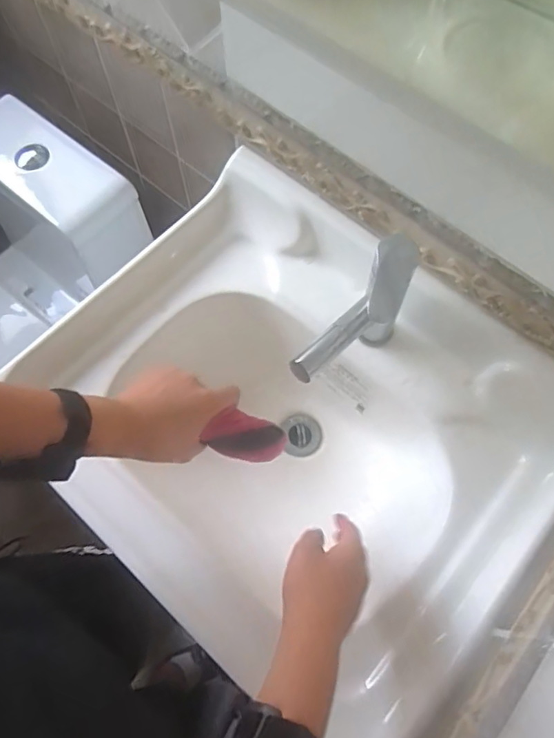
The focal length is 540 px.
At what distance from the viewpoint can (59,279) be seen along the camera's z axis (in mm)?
1213

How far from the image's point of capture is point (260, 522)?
0.738 meters

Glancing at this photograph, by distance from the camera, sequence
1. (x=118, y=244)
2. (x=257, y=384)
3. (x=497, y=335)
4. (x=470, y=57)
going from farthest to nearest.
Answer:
(x=118, y=244)
(x=257, y=384)
(x=497, y=335)
(x=470, y=57)

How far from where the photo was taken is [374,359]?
2.279 feet

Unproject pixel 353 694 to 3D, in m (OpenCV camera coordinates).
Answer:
(0.078, 0.326, 0.558)

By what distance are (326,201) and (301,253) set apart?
0.275ft

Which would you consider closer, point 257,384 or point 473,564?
point 473,564

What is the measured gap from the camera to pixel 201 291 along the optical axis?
753 millimetres

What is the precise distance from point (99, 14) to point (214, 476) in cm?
68.8

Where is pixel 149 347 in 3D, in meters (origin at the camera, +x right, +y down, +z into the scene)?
(-0.167, -0.030, 0.710)

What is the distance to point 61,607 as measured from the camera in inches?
22.35

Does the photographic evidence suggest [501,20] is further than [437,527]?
No

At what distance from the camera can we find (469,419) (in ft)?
2.157

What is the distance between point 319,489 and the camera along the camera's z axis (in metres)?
0.737

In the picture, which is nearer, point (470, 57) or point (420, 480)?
point (470, 57)

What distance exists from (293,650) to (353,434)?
0.364 m

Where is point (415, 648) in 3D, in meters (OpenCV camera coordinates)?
(0.143, 0.285, 0.566)

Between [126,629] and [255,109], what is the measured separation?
2.082 ft

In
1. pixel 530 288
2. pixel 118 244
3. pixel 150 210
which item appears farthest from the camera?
pixel 150 210

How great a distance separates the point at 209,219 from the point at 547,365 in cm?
47.6

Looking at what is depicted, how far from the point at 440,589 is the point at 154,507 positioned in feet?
1.075

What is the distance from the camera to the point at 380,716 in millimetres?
530

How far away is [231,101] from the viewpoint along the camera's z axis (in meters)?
0.693
